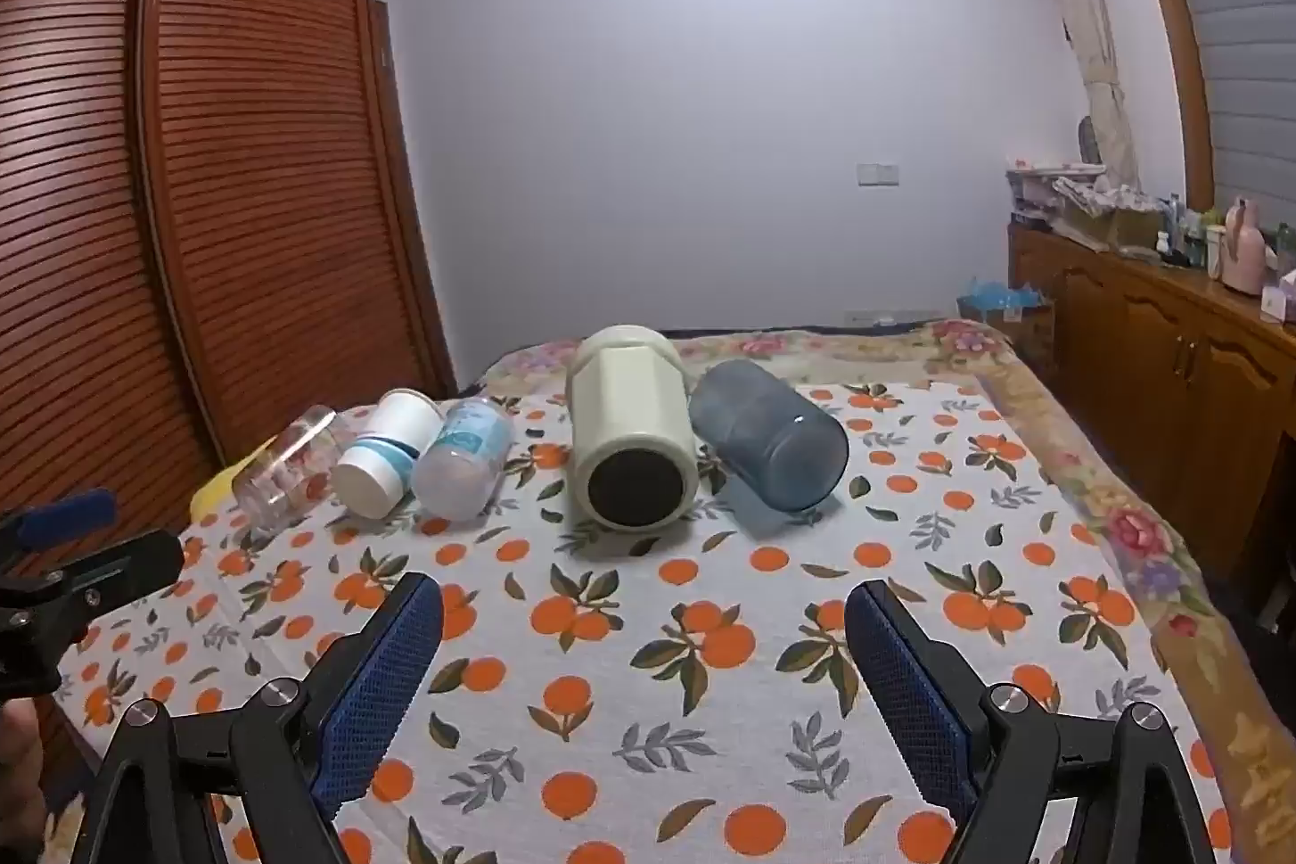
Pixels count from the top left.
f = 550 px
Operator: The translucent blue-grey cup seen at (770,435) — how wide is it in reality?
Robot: 6.0 cm, roughly.
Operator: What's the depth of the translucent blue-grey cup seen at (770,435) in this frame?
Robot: Looks like 29.9 cm.
